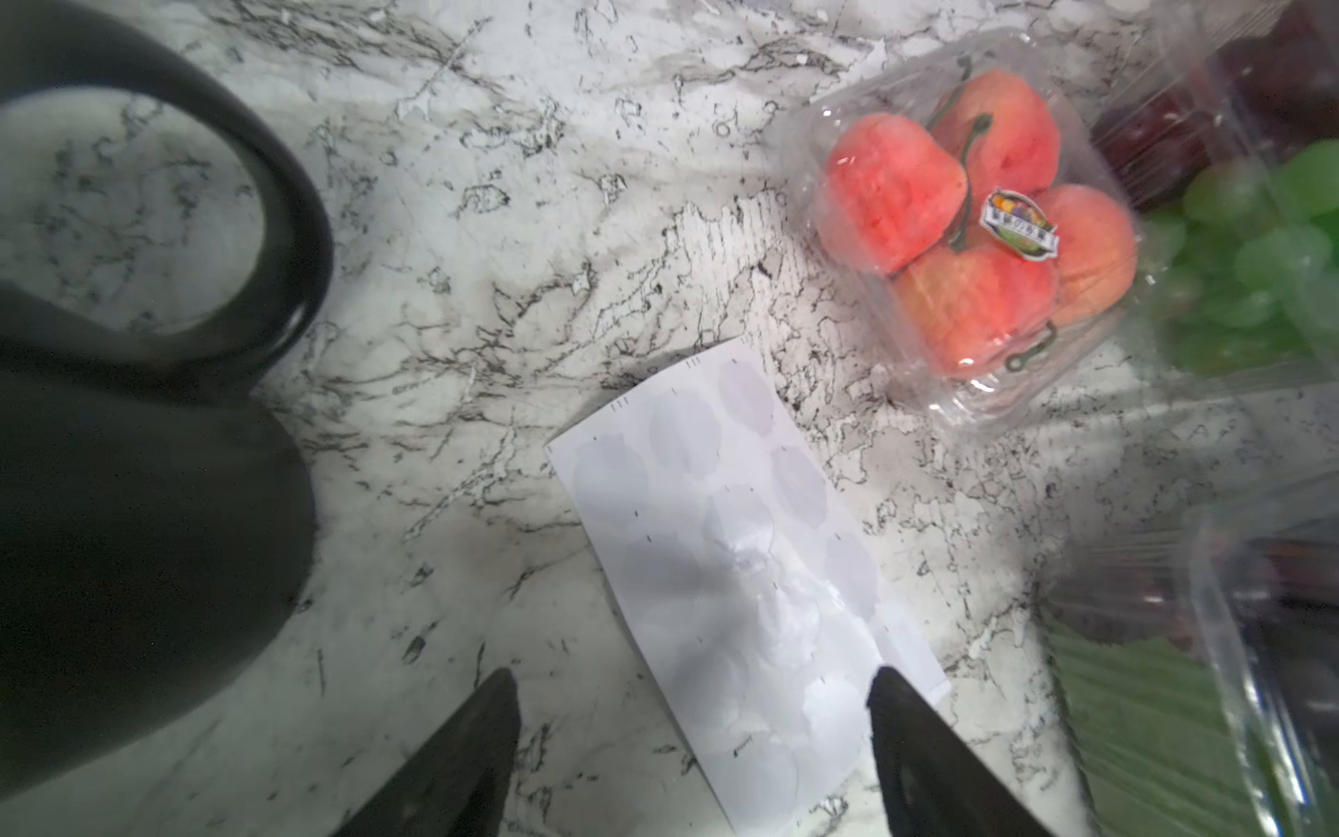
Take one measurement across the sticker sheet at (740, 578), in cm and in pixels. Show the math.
True size: about 11.8 cm
Edges: (632, 388), (852, 775)
Apparent size = sqrt((852 - 632)^2 + (775 - 388)^2) = 445 px
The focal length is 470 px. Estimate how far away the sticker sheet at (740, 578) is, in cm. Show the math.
Distance = focal length * true size / apparent size = 470 * 11.8 / 445 = 12.5 cm
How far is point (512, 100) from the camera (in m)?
0.145
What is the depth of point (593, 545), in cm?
12.5
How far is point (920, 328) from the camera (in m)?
0.129
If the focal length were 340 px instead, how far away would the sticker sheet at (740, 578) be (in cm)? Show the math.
Distance = focal length * true size / apparent size = 340 * 11.8 / 445 = 9.0 cm
